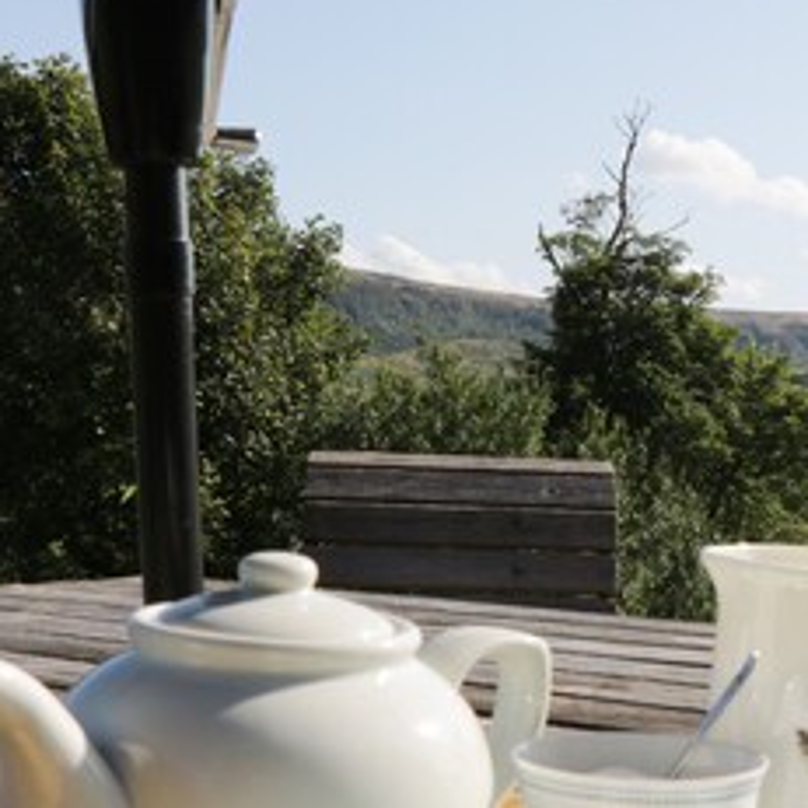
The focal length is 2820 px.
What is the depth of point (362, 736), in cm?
84.9
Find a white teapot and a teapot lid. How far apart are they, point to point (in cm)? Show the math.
White teapot: at (232, 750), depth ~ 83.5 cm
Teapot lid: at (271, 620), depth ~ 86.5 cm
Gap across the image ~ 3.9 cm
Depth gap = 86.5 - 83.5 = 3.0 cm
Total distance = sqrt(gap across the image**2 + depth gap**2) = sqrt(3.9**2 + 3.0**2) = 4.9 cm
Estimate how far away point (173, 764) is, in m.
0.835
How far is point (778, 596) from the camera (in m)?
0.923
